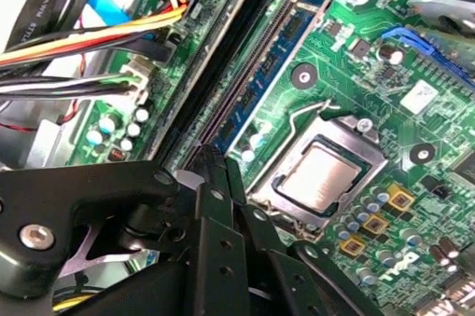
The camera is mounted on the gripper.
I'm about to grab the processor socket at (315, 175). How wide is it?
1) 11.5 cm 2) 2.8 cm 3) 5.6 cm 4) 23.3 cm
3
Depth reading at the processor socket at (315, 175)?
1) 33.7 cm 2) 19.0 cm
2
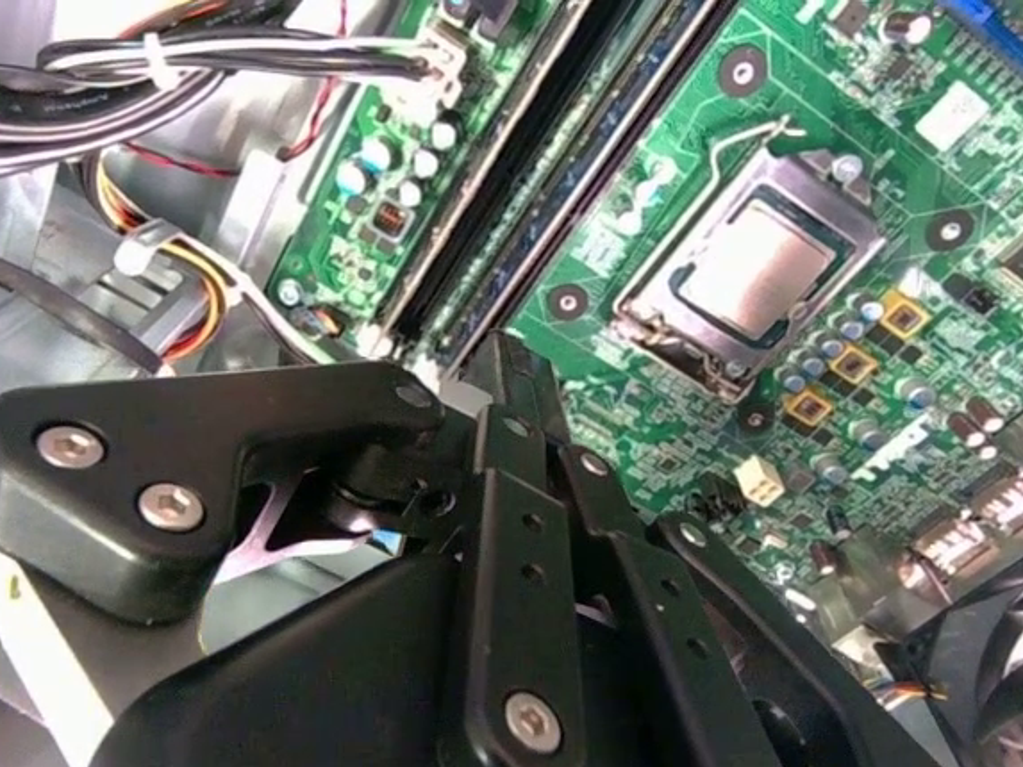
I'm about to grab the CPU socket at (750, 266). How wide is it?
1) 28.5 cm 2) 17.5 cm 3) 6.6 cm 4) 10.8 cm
3
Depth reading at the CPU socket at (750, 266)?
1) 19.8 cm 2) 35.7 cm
1
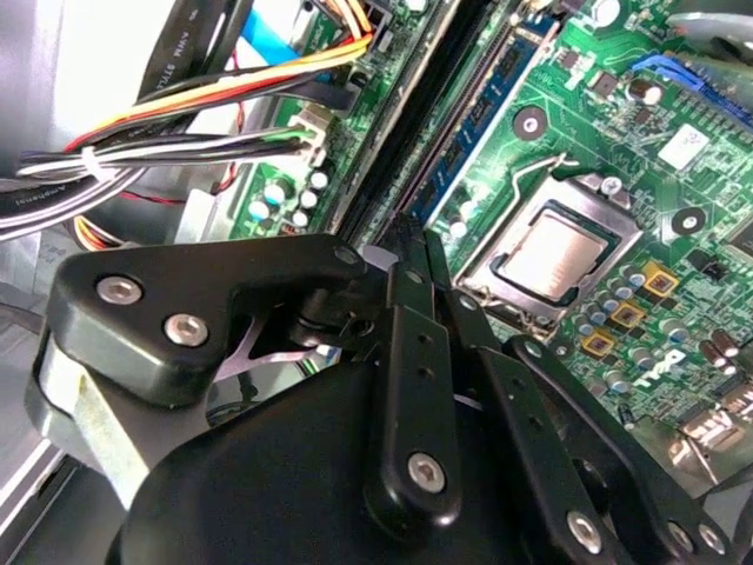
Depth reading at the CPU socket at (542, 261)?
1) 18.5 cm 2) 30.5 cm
1
